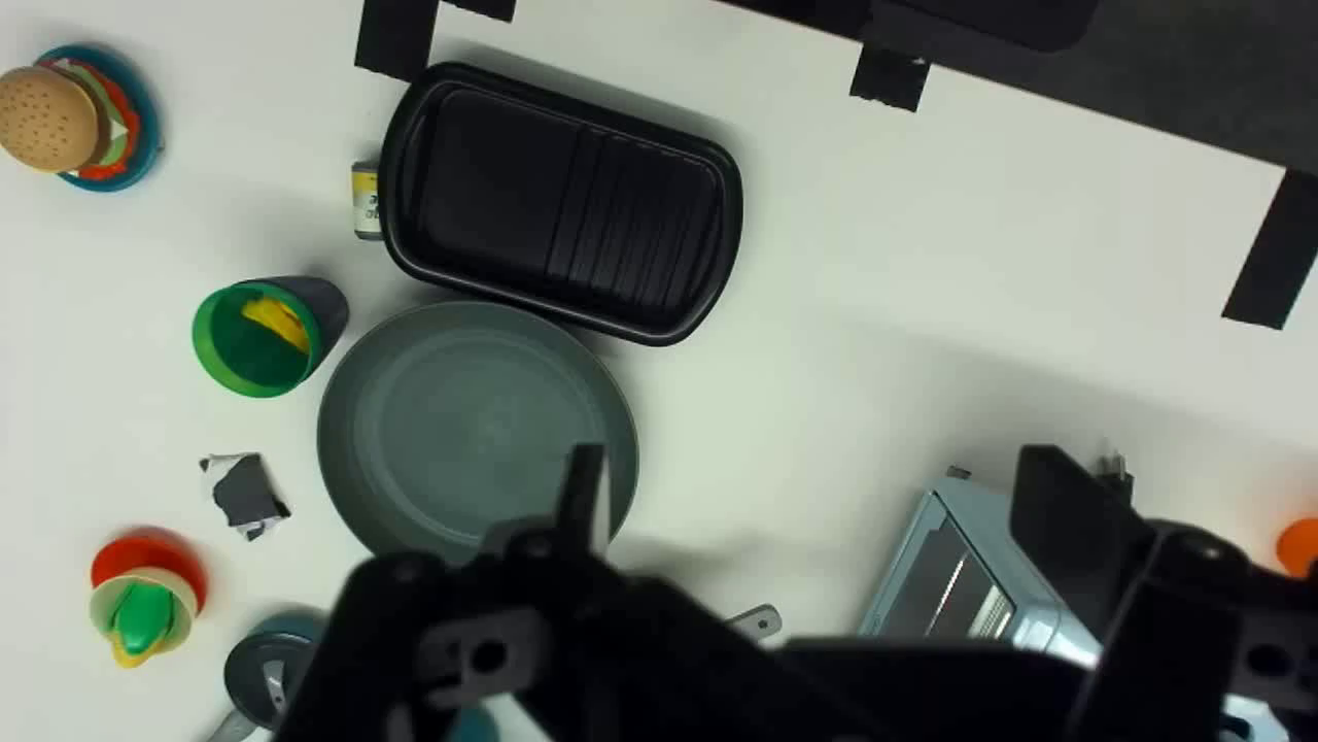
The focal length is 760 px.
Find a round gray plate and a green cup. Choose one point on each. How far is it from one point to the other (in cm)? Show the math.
Round gray plate: at (469, 393), depth ~ 61.3 cm
Green cup: at (253, 362), depth ~ 53.4 cm
Difference in the image plane ~ 13.4 cm
Depth difference = 61.3 - 53.4 = 7.9 cm
Total distance = sqrt(difference in the image plane**2 + depth difference**2) = sqrt(13.4**2 + 7.9**2) = 15.6 cm
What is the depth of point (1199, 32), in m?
1.294
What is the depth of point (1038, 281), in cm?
58.8
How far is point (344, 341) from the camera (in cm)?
60.1
